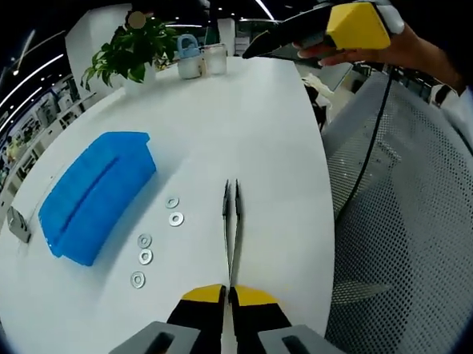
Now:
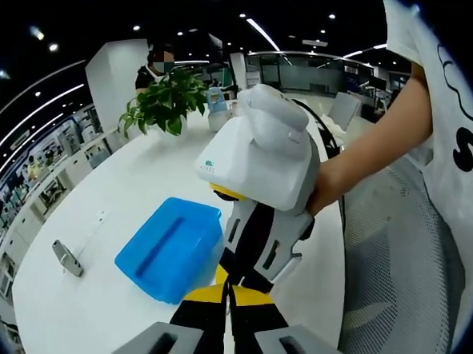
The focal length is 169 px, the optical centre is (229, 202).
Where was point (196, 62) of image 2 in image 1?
[182, 26]
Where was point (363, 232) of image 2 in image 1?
[360, 180]
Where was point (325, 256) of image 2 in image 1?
[304, 206]
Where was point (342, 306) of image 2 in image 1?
[331, 291]
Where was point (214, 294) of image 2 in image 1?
on the gripper
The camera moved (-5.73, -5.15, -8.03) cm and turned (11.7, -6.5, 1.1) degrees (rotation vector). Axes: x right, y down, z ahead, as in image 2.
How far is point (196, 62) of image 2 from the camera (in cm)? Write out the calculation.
In image 1: (182, 26)
Lens distortion: too large to triangulate
Depth by eye: about 397.0 cm
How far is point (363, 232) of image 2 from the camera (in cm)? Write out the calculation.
In image 1: (360, 180)
Lens distortion: too large to triangulate
Depth by eye: about 22.9 cm
